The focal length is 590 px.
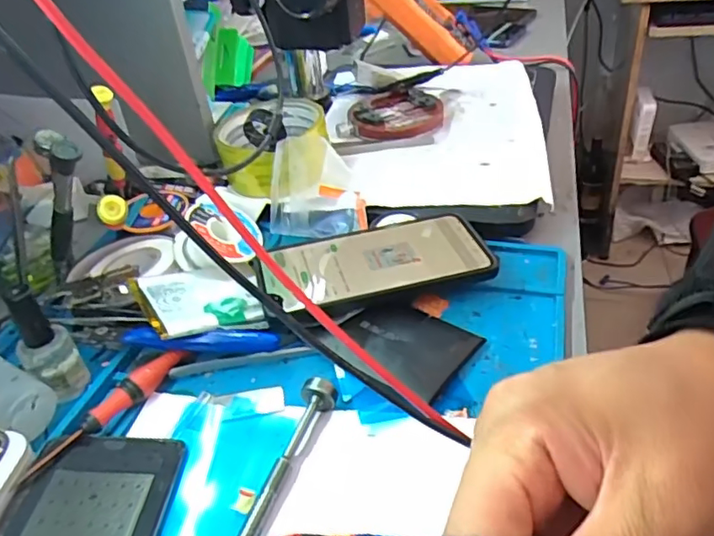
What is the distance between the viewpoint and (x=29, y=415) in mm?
312

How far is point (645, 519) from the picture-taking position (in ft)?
0.486

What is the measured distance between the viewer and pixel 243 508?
0.895ft

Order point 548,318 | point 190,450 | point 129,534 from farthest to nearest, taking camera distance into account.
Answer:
point 548,318
point 190,450
point 129,534

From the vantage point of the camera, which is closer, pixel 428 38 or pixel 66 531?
pixel 66 531

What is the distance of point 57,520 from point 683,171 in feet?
5.211

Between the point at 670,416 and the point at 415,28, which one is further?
the point at 415,28

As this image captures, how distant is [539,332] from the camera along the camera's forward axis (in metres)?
0.355

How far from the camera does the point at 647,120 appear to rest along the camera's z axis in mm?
1497

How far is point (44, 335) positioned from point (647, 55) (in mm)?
1477

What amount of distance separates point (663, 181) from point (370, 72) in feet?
4.038

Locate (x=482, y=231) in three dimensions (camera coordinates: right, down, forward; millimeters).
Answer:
(91, -27, 428)

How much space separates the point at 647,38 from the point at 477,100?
3.219 feet

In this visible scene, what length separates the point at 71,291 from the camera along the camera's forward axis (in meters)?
0.386

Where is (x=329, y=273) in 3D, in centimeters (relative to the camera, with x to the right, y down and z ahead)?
(-1.7, 0.3, 37.4)

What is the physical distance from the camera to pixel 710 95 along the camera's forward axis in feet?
5.522

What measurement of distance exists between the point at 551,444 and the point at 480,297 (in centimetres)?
22.2

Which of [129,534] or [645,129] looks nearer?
[129,534]

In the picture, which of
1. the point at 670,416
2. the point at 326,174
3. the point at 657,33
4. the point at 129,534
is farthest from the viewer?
the point at 657,33

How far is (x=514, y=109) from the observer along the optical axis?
1.830 feet

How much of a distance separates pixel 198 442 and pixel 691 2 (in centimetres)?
137.0

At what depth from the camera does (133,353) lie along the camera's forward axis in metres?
0.358

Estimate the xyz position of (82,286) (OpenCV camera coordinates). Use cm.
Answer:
(-18.3, 1.3, 39.0)
